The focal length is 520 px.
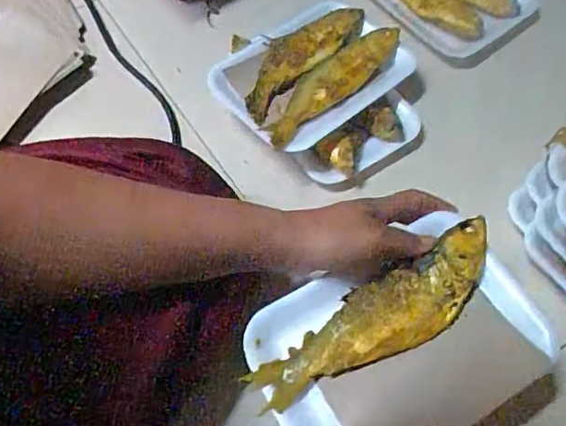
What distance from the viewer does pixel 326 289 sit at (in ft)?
1.190

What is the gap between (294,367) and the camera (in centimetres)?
33.7

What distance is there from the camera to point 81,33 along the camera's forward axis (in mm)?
576

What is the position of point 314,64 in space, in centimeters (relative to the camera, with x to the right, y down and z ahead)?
(3.1, -14.5, 50.6)

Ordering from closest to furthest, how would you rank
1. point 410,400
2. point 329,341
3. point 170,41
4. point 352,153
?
1. point 329,341
2. point 410,400
3. point 352,153
4. point 170,41

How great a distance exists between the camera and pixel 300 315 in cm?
35.7

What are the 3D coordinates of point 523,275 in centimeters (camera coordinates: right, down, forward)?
(22.1, 5.7, 48.0)

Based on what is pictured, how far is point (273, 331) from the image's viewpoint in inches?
13.80

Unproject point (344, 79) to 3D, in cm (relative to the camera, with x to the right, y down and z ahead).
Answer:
(6.0, -13.0, 50.5)

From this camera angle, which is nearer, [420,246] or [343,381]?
[420,246]

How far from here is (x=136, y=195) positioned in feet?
1.005

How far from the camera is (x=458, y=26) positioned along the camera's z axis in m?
0.571

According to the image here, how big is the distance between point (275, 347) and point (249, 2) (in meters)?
0.473

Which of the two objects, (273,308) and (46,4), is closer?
(273,308)

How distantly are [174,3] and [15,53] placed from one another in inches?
7.80

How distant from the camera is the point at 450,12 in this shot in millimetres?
566

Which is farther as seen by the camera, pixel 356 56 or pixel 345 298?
pixel 356 56

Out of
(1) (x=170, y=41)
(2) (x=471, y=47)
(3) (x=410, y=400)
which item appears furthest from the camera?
(1) (x=170, y=41)

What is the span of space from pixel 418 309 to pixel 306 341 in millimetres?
80

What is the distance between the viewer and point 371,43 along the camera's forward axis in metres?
0.520

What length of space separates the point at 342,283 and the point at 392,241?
4.6 cm

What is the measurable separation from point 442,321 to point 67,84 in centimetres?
46.4

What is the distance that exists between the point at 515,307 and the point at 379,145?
0.198 meters
